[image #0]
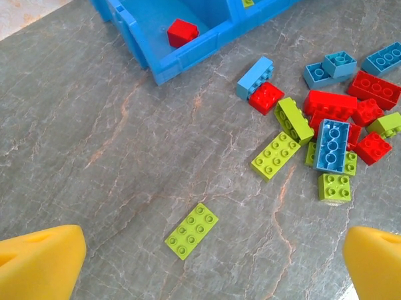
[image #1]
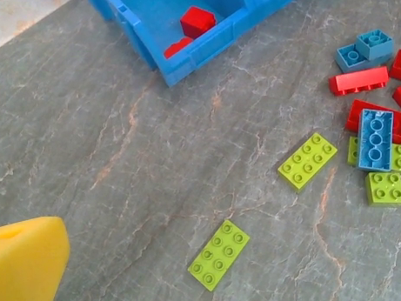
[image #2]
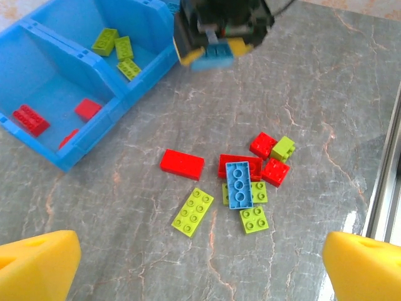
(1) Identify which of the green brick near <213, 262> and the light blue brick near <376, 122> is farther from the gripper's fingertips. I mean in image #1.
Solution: light blue brick
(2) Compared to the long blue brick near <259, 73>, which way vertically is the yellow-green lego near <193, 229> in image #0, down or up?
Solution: down
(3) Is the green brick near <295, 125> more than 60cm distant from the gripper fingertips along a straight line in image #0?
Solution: No.
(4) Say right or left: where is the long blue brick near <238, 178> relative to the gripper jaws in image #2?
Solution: right
